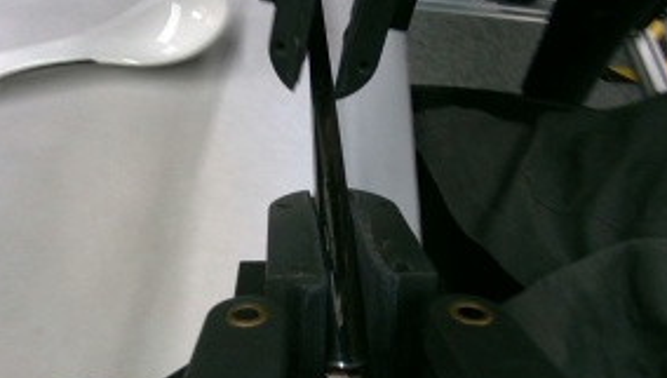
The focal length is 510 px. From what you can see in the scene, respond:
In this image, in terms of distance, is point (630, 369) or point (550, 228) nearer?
point (630, 369)

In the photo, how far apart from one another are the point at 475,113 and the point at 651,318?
16.9cm

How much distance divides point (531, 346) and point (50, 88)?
230mm

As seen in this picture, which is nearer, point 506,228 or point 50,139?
point 50,139

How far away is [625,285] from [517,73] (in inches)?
40.33

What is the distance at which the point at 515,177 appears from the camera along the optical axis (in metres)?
0.32

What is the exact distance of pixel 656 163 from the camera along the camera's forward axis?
0.981ft

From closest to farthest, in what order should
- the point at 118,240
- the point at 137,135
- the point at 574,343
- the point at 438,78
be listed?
the point at 118,240 < the point at 137,135 < the point at 574,343 < the point at 438,78

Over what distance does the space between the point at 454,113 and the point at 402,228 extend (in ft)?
0.88

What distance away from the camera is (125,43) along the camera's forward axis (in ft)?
0.75

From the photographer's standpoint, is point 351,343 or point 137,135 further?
point 137,135

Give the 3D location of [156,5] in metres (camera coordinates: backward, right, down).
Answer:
(-0.236, -0.084, -0.087)

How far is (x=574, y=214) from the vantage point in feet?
0.99

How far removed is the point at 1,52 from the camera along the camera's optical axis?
215 millimetres

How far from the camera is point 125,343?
0.18 metres

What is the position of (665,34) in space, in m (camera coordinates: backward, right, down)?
(-1.337, 0.816, -0.382)

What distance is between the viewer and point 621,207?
290 mm

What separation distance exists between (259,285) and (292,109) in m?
0.17

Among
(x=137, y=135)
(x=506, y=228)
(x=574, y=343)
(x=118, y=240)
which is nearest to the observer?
(x=118, y=240)

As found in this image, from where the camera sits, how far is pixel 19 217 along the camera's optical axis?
192 millimetres

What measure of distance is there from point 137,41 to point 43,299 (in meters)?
0.12

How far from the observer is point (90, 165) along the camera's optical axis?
208 millimetres

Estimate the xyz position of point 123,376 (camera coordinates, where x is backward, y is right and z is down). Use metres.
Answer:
(-0.172, -0.074, 0.066)
